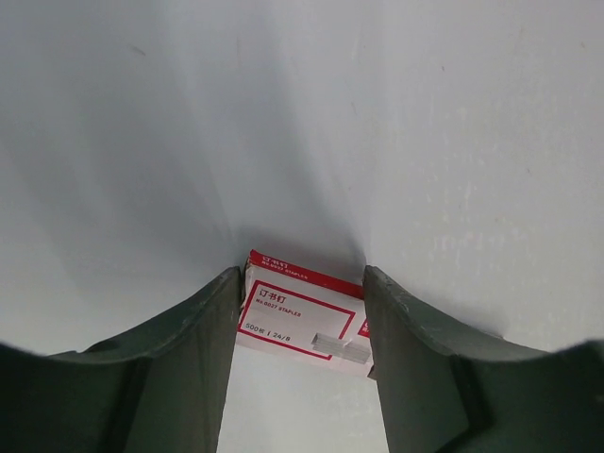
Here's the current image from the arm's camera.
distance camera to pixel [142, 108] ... 4.8 inches
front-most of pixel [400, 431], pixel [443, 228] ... pixel [400, 431]
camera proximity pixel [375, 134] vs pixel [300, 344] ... pixel [375, 134]
